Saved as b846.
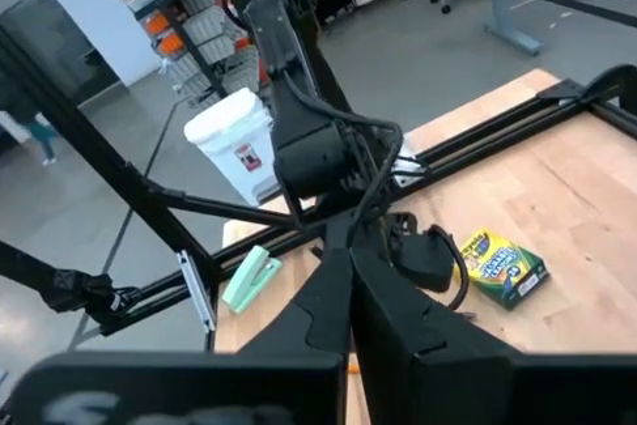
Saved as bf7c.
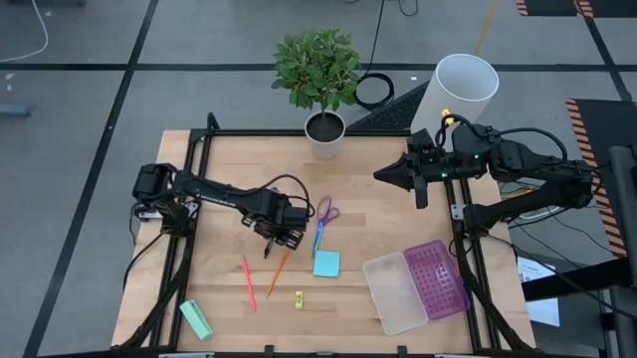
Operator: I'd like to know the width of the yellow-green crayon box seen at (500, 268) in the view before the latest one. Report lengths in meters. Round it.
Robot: 0.10 m
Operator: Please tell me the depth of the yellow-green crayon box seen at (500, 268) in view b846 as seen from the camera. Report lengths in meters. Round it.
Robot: 0.53 m
